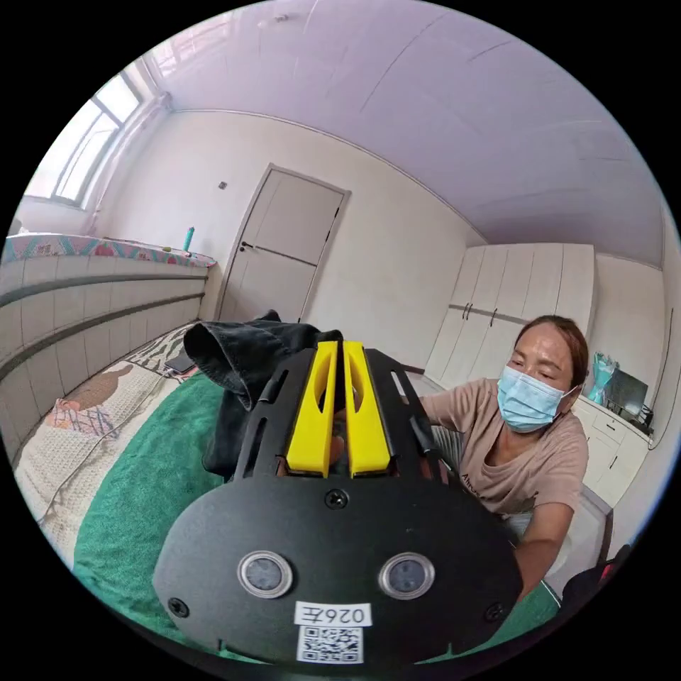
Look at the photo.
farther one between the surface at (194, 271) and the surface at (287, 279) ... the surface at (287, 279)
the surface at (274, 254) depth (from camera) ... 2.11 metres
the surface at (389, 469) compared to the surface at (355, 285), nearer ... the surface at (389, 469)
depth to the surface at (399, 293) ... 2.68 metres
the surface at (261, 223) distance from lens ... 1.94 metres
